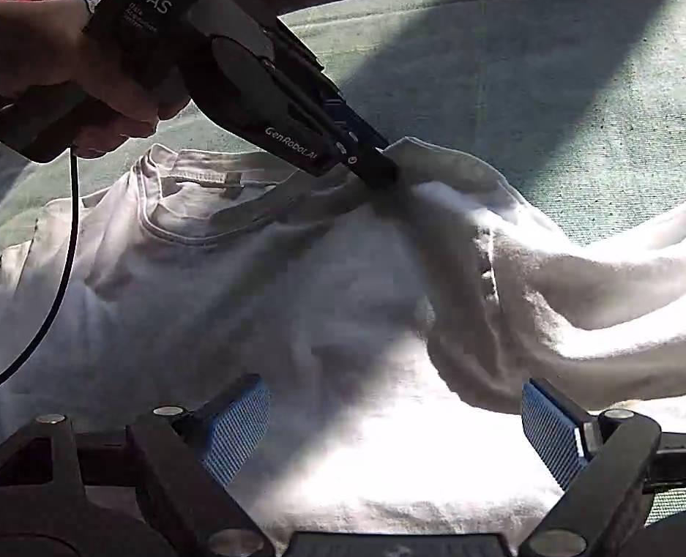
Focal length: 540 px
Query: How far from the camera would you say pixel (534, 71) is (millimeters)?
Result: Around 329mm.
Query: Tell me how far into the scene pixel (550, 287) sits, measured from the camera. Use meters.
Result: About 0.224m from the camera.
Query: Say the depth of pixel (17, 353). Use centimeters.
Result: 38.3cm or so.
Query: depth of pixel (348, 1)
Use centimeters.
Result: 46.0cm.
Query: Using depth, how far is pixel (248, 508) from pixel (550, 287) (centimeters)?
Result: The distance is about 17.4cm.
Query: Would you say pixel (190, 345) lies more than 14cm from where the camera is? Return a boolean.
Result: true
